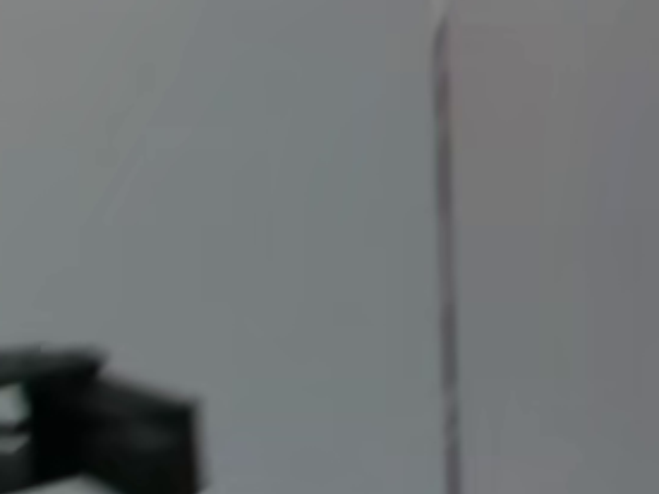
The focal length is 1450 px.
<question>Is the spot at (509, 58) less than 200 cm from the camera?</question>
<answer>Yes</answer>
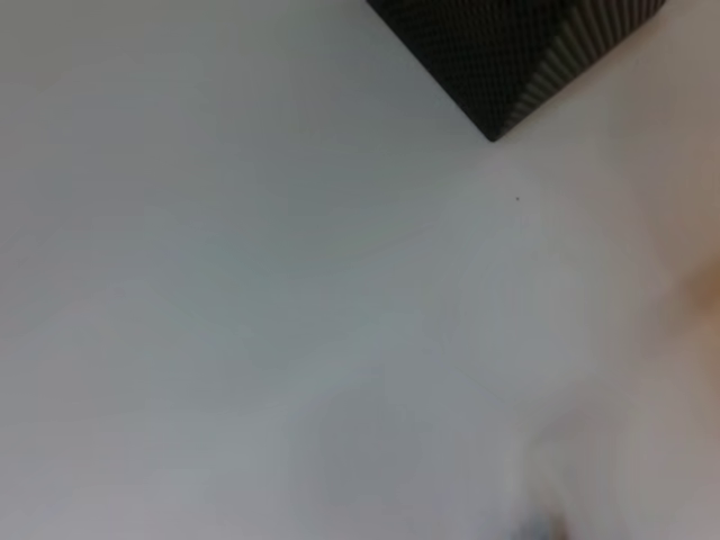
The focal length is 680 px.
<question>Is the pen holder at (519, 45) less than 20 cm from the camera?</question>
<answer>Yes</answer>
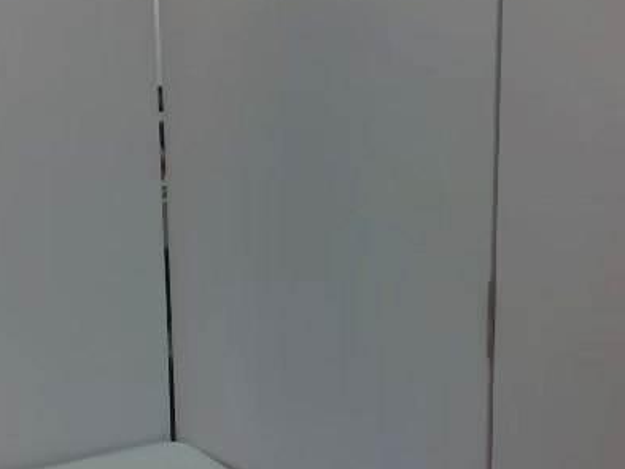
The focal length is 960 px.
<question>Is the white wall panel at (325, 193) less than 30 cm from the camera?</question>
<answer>No</answer>
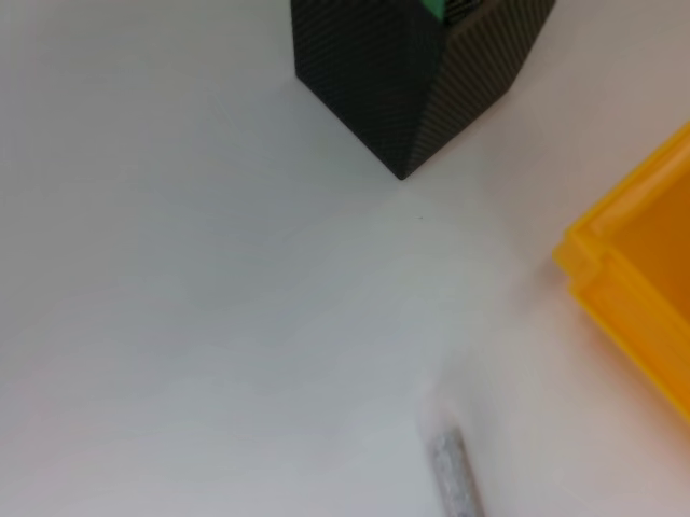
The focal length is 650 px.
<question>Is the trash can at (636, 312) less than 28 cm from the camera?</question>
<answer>Yes</answer>
